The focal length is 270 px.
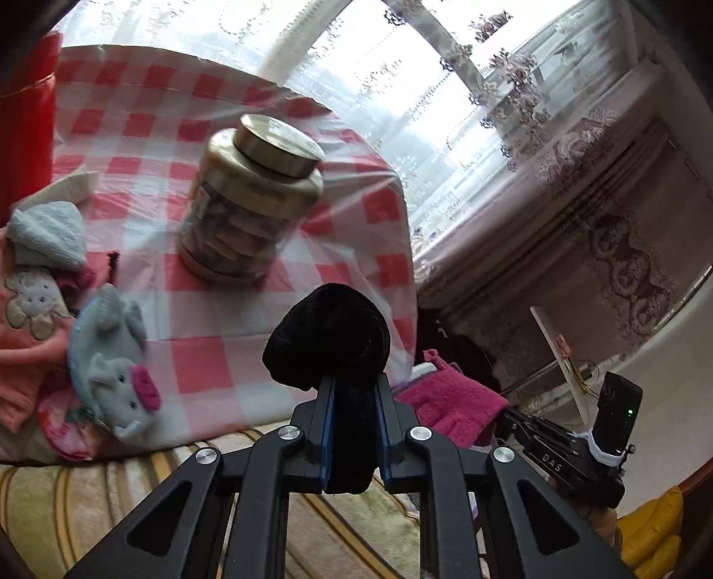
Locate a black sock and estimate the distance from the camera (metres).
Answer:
[330, 343], 0.110 metres

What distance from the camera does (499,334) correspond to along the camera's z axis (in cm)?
175.3

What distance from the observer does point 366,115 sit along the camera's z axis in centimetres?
67.8

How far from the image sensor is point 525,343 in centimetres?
165.2

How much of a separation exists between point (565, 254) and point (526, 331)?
1.977 feet

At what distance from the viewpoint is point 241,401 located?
23.3 centimetres

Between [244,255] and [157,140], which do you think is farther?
[157,140]

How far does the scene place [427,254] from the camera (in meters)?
1.256

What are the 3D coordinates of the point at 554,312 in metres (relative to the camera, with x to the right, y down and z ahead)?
(1.331, 0.032, 1.449)

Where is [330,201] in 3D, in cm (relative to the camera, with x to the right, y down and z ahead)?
(-3.5, -17.7, 43.6)

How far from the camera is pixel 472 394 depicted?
253 mm

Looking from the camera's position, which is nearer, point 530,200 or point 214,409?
point 214,409

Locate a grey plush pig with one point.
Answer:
(116, 369)

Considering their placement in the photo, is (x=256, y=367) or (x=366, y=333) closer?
(x=366, y=333)

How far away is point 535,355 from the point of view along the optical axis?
1.600 metres

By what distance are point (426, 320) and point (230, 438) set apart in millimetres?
1785

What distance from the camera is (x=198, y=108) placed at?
0.363 m

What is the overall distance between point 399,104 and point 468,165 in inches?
17.80
